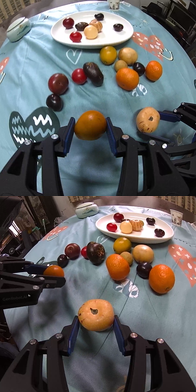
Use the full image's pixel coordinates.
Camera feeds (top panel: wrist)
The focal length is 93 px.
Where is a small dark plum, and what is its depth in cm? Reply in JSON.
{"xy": [54, 102], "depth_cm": 14.9}
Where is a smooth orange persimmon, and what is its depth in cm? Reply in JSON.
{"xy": [90, 125], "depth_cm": 10.0}
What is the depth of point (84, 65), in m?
0.15
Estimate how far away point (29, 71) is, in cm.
20.0
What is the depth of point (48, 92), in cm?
17.9
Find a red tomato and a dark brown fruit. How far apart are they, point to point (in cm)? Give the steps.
Red tomato: at (79, 76), depth ≈ 16.4 cm
Dark brown fruit: at (93, 74), depth ≈ 15.2 cm
Gap in the image plane ≈ 2.5 cm
Depth gap = 16.4 - 15.2 = 1.2 cm
Straight-line distance = √(gap in the image plane² + depth gap²) = √(2.5² + 1.2²) = 2.8 cm
